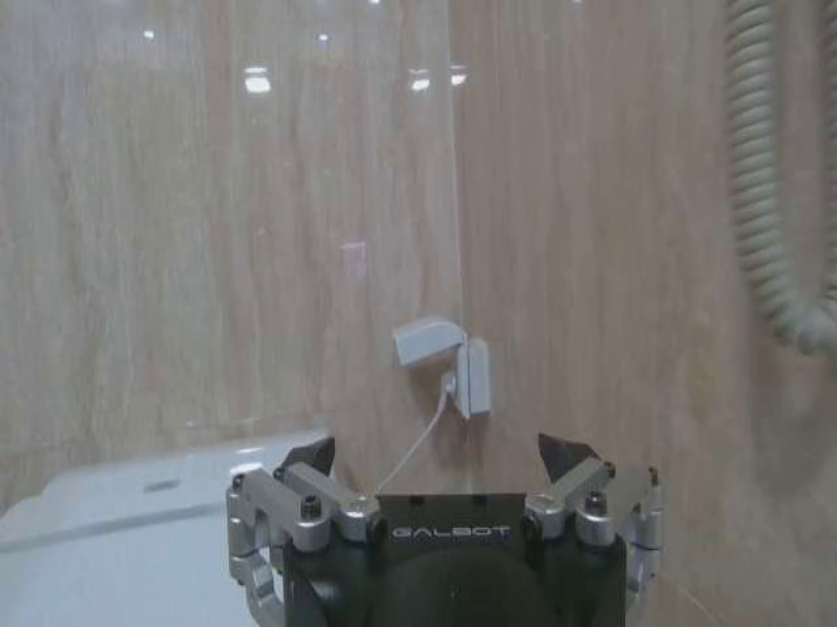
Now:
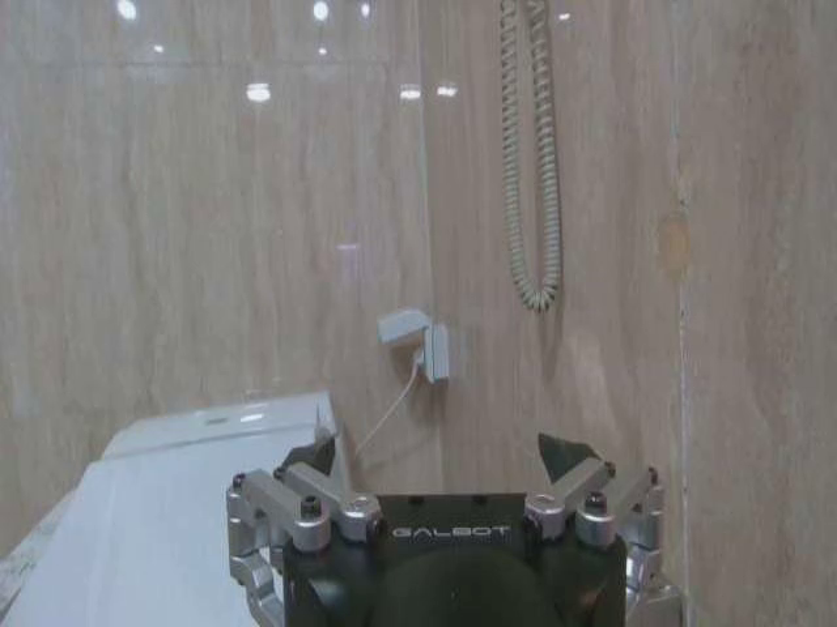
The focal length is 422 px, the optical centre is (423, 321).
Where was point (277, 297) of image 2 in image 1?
[261, 301]
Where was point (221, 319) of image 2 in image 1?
[186, 330]
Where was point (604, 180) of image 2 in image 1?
out of view
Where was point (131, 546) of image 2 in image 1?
out of view
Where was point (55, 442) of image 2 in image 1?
out of view
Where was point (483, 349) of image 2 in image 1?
[562, 381]
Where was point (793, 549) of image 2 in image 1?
out of view
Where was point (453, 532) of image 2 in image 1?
on the gripper
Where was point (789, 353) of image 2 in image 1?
out of view
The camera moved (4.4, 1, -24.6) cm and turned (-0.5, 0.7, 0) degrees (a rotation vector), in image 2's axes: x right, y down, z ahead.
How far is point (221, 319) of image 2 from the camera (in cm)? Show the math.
In image 1: (186, 330)
Lens distortion: small
Without the rotation = (186, 330) rotated by (0.5, -0.7, 0) degrees = (179, 326)
Disparity in x = 179 - 221 = -42 px
Pixels from centre = 179 - 423 = -244 px
Depth = (focal length · move right - pixels from centre · move ahead) / disparity = (422 · 4.4 - (-244) · (-24.6)) / (-42) = (1856.8 - 6002.4) / (-42) = -4145.6 / (-42) = 98.7 cm
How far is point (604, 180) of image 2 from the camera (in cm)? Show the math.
In image 1: out of view, so can't triangulate
Estimated depth ≈ 36.0 cm
